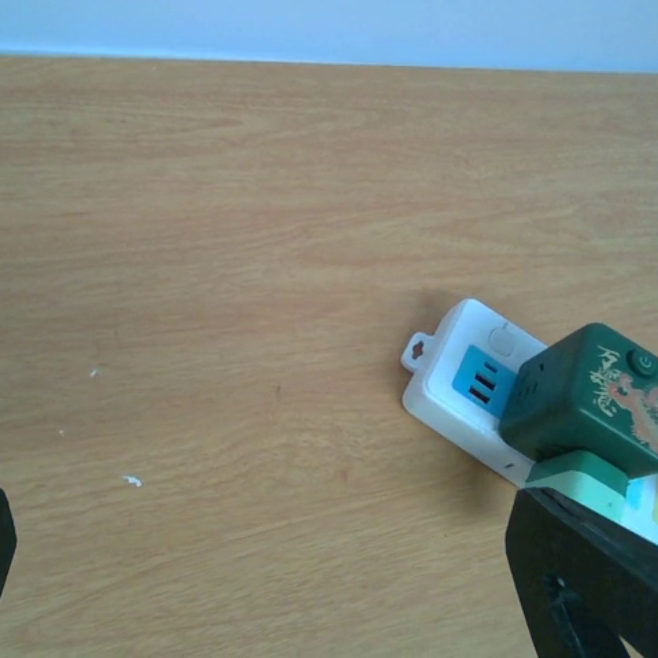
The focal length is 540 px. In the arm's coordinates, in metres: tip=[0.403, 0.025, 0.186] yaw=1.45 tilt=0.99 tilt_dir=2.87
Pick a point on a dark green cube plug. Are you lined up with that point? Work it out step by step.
Dark green cube plug: at (598, 398)
Spot straight below the gripper: (175, 583)
Error right in the picture ≈ 0.174 m
Error up in the picture ≈ 0.075 m
Picture right, in the arm's axes = (cos(yaw), sin(yaw)) = (cos(1.45), sin(1.45)) = (0.121, 0.993)
Picture up, in the arm's axes = (-sin(yaw), cos(yaw)) = (-0.993, 0.121)
Move = error right · picture right + error up · picture up = 0.174 · (0.121, 0.993) + 0.075 · (-0.993, 0.121) = (-0.053, 0.182) m
Target = tip + move = (0.403, 0.025) + (-0.053, 0.182) = (0.350, 0.207) m
Length of the move = √((-0.053)² + 0.182²) = 0.190 m
Lined up (within 0.02 m)? 0.190 ≥ 0.02, so no
